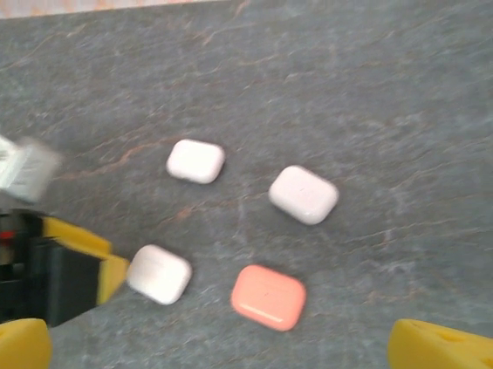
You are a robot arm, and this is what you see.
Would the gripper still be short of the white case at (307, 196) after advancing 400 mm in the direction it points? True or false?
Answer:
False
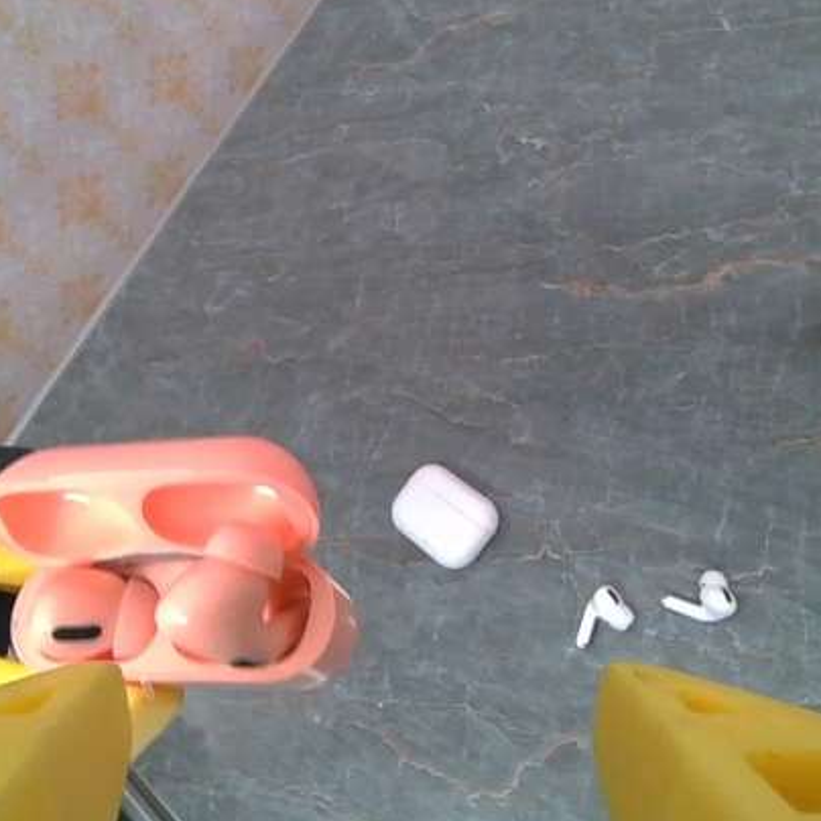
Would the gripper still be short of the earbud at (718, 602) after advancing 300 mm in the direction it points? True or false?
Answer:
False
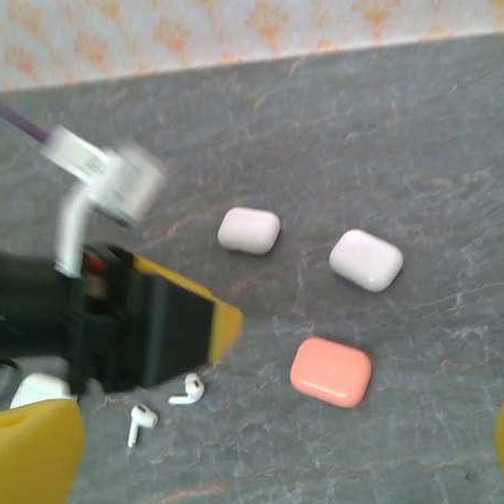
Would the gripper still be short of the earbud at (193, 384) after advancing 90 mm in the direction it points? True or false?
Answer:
True
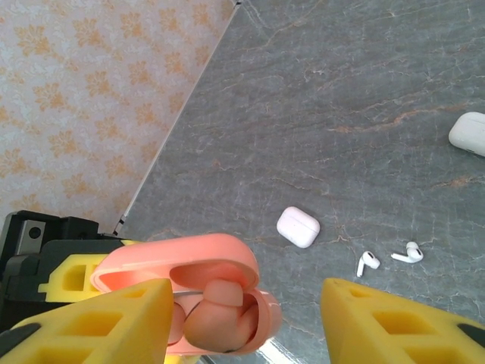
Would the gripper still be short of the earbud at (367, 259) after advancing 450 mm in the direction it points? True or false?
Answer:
False
